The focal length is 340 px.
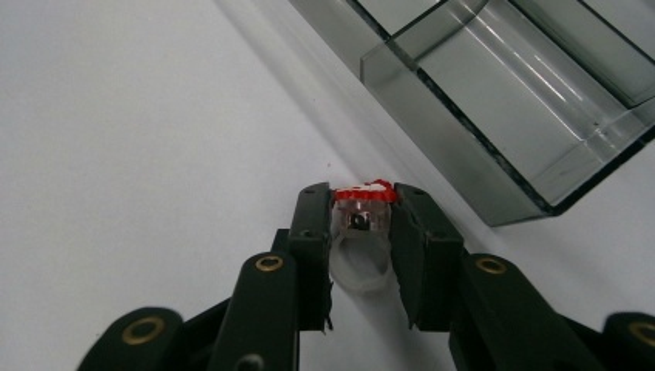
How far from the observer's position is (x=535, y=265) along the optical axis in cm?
10.4

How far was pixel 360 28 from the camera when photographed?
8.5cm

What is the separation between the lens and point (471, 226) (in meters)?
0.108

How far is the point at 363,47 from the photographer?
3.66 inches

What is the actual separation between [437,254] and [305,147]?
0.066 m

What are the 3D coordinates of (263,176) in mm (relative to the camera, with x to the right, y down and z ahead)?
(-23, -3, 119)

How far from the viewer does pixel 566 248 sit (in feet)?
0.343

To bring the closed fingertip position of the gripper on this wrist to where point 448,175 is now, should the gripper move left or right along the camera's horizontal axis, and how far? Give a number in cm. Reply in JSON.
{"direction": "right", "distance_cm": 3.0}

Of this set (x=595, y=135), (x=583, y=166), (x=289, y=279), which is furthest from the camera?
(x=595, y=135)

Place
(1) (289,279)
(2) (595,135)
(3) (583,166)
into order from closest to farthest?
1. (1) (289,279)
2. (3) (583,166)
3. (2) (595,135)

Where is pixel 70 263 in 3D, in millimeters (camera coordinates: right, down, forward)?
(-92, 28, 119)

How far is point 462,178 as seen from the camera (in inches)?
3.80

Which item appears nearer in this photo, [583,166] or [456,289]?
[456,289]

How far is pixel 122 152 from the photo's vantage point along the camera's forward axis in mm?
127

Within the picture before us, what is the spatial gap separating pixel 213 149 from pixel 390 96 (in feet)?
0.216

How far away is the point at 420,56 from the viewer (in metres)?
0.123

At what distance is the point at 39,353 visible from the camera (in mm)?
113

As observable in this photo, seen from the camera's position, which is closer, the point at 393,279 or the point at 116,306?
the point at 393,279

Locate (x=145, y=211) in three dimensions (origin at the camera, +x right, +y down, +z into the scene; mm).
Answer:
(-65, 9, 121)

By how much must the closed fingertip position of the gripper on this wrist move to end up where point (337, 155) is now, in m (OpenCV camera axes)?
(-0.005, -0.017, 0.006)

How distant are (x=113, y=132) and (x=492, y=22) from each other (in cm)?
14.8

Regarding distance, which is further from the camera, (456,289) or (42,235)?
(42,235)

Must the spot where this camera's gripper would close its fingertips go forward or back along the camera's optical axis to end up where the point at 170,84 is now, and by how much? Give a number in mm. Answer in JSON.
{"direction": "forward", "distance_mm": 19}

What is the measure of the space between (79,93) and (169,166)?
53 millimetres

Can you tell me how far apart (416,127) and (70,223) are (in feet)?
0.417

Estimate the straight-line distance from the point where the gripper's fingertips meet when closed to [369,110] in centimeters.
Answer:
3.5

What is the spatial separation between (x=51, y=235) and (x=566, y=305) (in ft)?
0.576
